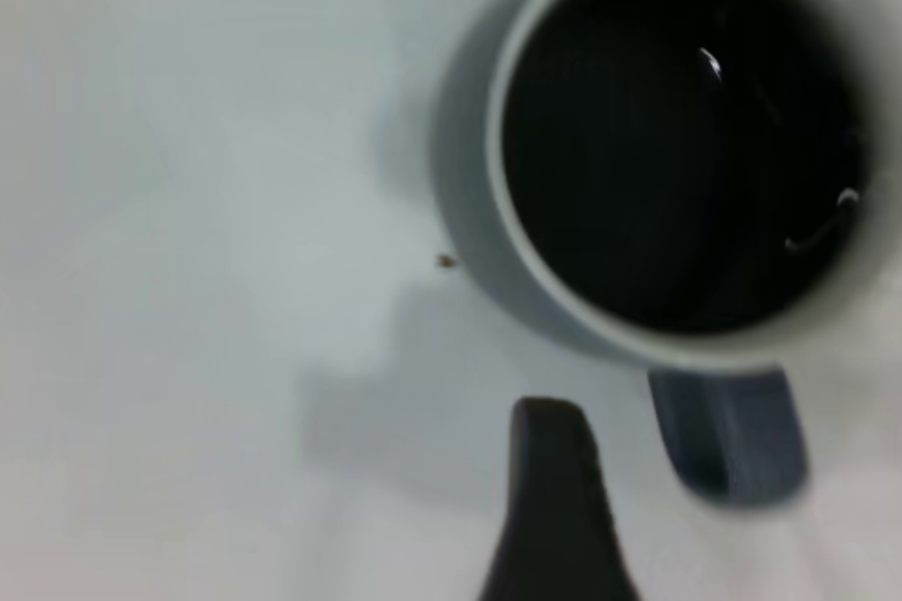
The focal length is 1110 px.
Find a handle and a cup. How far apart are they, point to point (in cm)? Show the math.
Handle: at (729, 428), depth ≈ 29.5 cm
Cup: at (680, 126), depth ≈ 29.6 cm
Offset across the image ≈ 8.1 cm
Depth offset = 29.6 - 29.5 = 0.1 cm
Distance = sqrt(offset across the image^2 + depth offset^2) = sqrt(8.1^2 + 0.1^2) = 8.1 cm
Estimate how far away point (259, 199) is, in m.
0.29
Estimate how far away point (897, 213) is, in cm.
29.4
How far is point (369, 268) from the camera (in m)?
0.29
